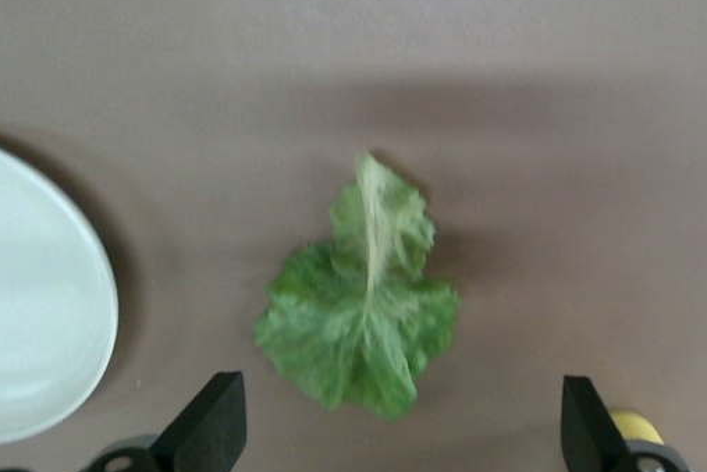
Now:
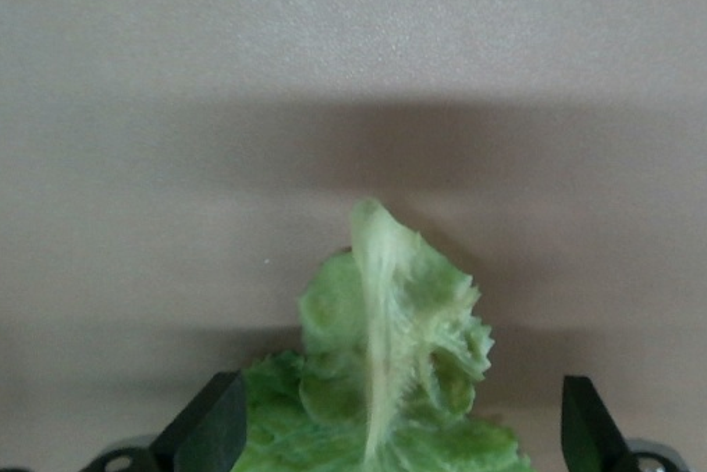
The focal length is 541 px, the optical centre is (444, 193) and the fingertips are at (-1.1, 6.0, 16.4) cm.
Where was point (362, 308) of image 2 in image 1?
[362, 210]
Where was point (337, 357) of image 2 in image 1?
[350, 238]
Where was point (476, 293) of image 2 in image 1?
[422, 201]
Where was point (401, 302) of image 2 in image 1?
[382, 206]
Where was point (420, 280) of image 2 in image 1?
[391, 193]
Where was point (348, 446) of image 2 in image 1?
[358, 287]
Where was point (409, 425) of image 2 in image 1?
[391, 275]
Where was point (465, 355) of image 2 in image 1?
[419, 237]
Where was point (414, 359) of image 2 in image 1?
[391, 238]
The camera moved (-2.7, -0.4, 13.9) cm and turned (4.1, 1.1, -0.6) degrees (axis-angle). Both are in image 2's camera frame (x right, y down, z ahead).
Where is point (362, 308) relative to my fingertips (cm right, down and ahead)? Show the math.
Same point in image 1: (362, 210)
Lens distortion: small
Without the rotation = (362, 210) rotated by (-4.1, -1.1, 0.6) degrees = (351, 248)
Disparity in y = 248 - 308 = -60 px
Pixels from centre = 248 - 193 = 55 px
Depth = (focal length · move down - pixels from centre · move ahead) / disparity = (541 · (-0.4) - 55 · 13.9) / (-60) = (-216.4 - 764.5) / (-60) = -980.9 / (-60) = 16.3 cm
Right of the camera = (x - centre x) · depth / focal length = (362 - 444) · 16.3 / 541 = -2.5 cm
Down from the camera = (y - centre y) · depth / focal length = (308 - 193) · 16.3 / 541 = 3.5 cm
Offset = (right, down, depth) - fingertips = (-2.5, 3.5, 16.3) - (-1.1, 6.0, 16.4) = (-1.4, -2.5, -0.1) cm
Between the fingers? no
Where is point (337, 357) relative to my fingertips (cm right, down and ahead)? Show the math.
Same point in image 1: (350, 238)
Lens distortion: small
Without the rotation = (350, 238) rotated by (-4.1, -1.1, 0.6) degrees = (338, 276)
Disparity in y = 276 - 357 = -81 px
Pixels from centre = 276 - 193 = 83 px
Depth = (focal length · move down - pixels from centre · move ahead) / disparity = (541 · (-0.4) - 83 · 13.9) / (-81) = (-216.4 - 1153.7) / (-81) = -1370.1 / (-81) = 16.9 cm
Right of the camera = (x - centre x) · depth / focal length = (337 - 444) · 16.9 / 541 = -3.3 cm
Down from the camera = (y - centre y) · depth / focal length = (357 - 193) · 16.9 / 541 = 5.1 cm
Offset = (right, down, depth) - fingertips = (-3.3, 5.1, 16.9) - (-1.1, 6.0, 16.4) = (-2.2, -0.9, 0.5) cm
Between the fingers? maybe
